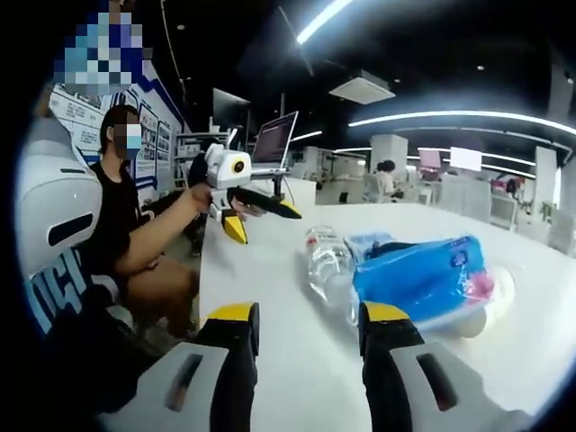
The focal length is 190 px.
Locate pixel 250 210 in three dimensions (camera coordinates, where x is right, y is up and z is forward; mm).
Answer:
(-114, 17, 372)

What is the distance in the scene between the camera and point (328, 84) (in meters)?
3.01

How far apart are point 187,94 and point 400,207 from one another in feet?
15.29

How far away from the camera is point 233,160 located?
0.30 metres

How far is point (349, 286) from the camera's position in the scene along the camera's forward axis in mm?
160

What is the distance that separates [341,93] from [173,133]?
12.537 feet

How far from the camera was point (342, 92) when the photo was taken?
2955 millimetres

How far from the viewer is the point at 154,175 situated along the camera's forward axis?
2.41 metres

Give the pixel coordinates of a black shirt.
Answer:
(117, 216)

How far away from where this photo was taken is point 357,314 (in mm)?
150

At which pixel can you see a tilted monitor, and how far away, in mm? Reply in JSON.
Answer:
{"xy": [274, 139], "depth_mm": 761}

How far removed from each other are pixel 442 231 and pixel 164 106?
4.19 meters

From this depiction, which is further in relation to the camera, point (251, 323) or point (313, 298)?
point (313, 298)

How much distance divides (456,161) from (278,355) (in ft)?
11.94

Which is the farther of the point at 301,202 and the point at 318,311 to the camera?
the point at 301,202

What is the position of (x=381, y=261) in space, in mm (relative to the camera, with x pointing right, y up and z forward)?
(64, -37, 155)

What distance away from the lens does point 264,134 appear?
874 mm

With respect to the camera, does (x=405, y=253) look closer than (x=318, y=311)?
Yes

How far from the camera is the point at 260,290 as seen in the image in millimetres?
234
